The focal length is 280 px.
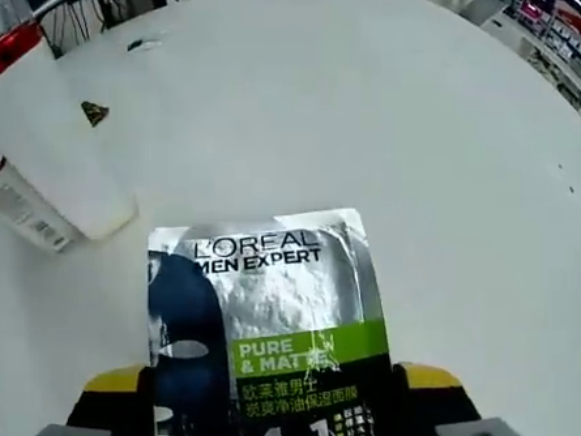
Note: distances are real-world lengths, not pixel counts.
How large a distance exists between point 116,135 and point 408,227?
0.735 feet

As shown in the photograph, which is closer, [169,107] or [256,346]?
[256,346]

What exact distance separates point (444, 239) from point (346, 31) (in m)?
0.302

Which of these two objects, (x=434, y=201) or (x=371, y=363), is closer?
(x=371, y=363)

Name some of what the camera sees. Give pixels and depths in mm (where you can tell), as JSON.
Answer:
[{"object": "red ring", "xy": [0, 60]}, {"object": "round white table", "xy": [445, 180], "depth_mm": 174}]

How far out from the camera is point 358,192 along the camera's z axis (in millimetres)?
163

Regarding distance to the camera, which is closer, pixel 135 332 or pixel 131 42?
pixel 135 332

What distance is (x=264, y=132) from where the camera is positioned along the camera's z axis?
18.5 cm

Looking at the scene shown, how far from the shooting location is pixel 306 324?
11.9cm

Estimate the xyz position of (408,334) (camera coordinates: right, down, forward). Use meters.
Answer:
(0.060, 0.057, 0.121)

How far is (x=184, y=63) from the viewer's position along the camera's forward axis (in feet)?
0.793

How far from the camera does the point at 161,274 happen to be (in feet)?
0.420

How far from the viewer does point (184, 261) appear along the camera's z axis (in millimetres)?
132

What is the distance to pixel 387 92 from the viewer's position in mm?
225

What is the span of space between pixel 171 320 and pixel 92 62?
39.1cm

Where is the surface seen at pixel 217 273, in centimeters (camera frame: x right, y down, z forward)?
(-3.6, 2.7, 13.0)

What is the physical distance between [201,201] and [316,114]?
0.358ft

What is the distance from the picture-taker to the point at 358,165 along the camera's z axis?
0.174m
